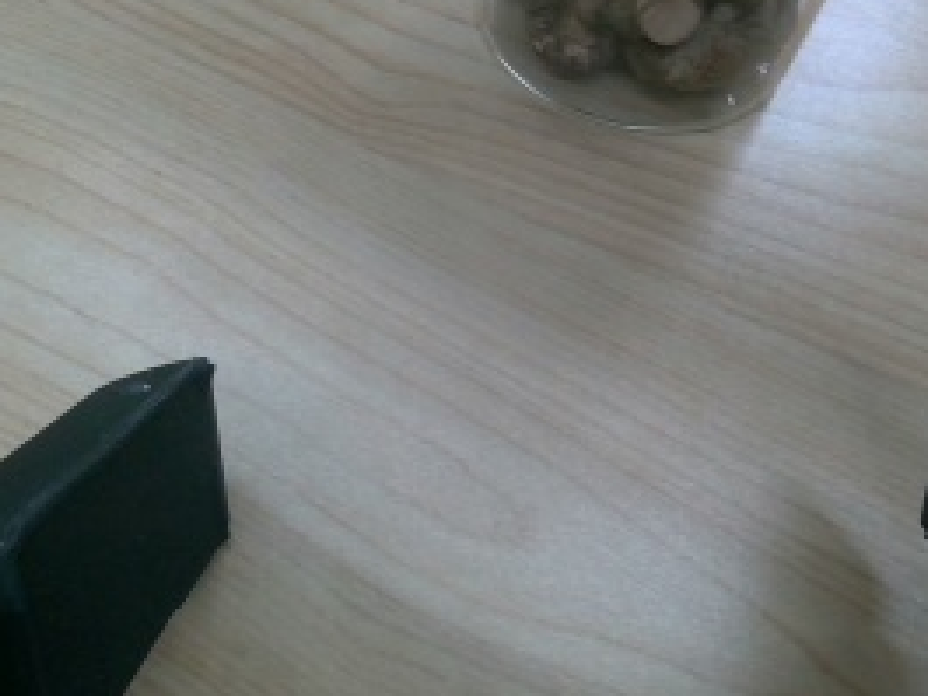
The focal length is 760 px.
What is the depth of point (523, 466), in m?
0.105
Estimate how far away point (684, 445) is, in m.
0.109
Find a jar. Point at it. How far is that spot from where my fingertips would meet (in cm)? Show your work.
Where the fingertips would meet: pixel (570, 383), depth: about 11.2 cm
Jar: pixel (649, 15), depth: about 12.2 cm
Forward = object depth - fingertip depth = 12.2 - 11.2 = 1.0 cm
Right of the fingertips: about 1.4 cm
Down from the fingertips: about -5.8 cm
Total distance = sqrt(forward^2 + right^2 + down^2) = sqrt(1.0^2 + 1.4^2 + (-5.8)^2) = 6.0 cm
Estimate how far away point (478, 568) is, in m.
0.098
